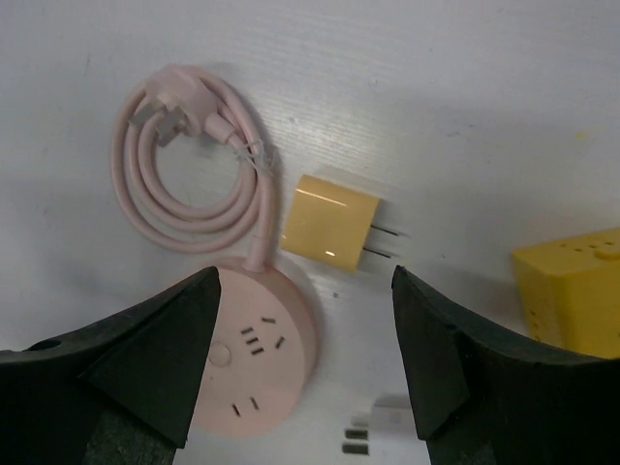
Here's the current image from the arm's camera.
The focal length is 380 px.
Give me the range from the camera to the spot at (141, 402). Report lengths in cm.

8.6

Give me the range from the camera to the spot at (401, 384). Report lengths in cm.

22.2

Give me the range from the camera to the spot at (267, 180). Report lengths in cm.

21.3

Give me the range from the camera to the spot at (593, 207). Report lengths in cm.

19.2

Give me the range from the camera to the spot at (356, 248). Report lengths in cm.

19.1

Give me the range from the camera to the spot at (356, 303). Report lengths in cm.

22.2

